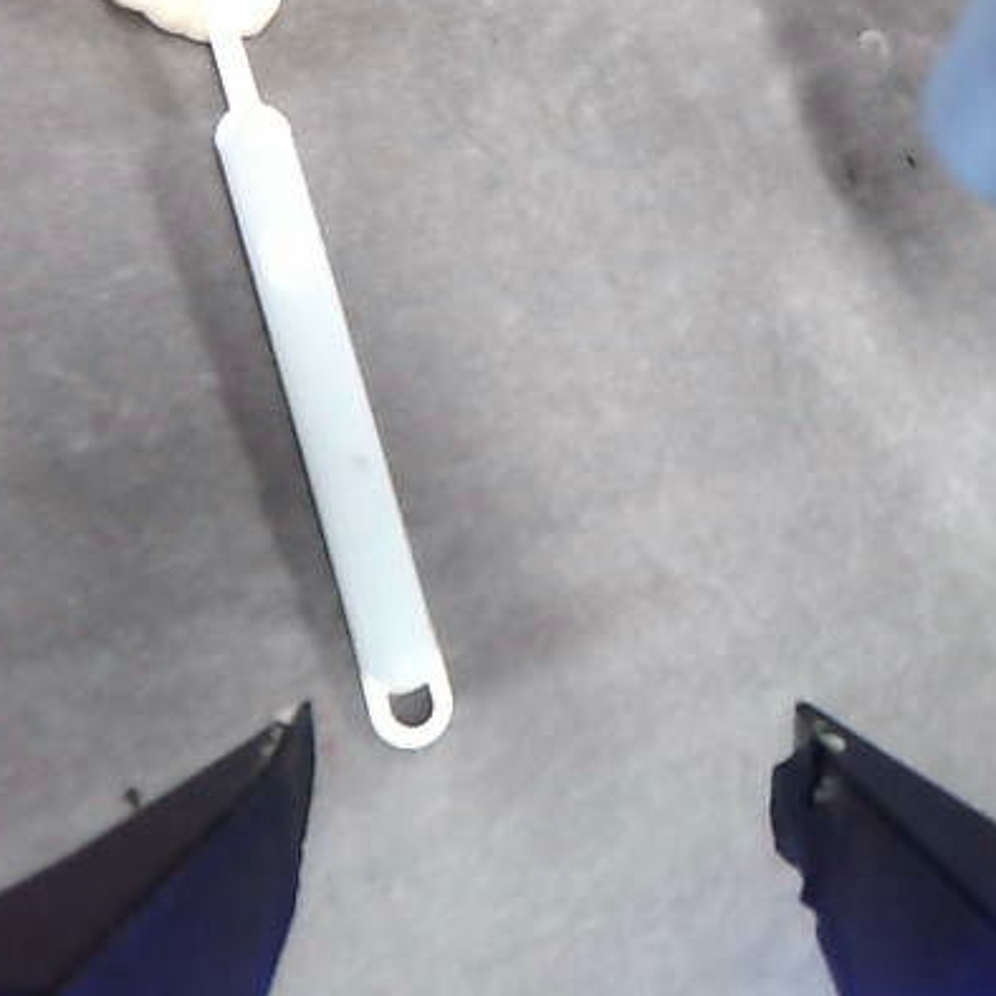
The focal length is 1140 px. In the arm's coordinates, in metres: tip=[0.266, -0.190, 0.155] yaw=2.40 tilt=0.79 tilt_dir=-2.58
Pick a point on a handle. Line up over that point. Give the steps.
Handle: pixel (362, 524)
Spot straight below the gripper: (396, 873)
Error right in the image: about -0.014 m
Error up in the image: about 0.077 m
Image right, in the arm's axes = (cos(yaw), sin(yaw)) = (cos(2.40), sin(2.40)) = (-0.737, 0.675)
Image up, in the arm's axes = (-sin(yaw), cos(yaw)) = (-0.675, -0.737)
Move = error right * image right + error up * image up = -0.014 * (-0.737, 0.675) + 0.077 * (-0.675, -0.737) = (-0.042, -0.066) m
Goal = tip + move = (0.266, -0.190) + (-0.042, -0.066) = (0.224, -0.256) m
Distance to move = sqrt((-0.042)^2 + (-0.066)^2) = 0.078 m
Lined up to begin with (within 0.02 m)? 0.078 >= 0.02, so no
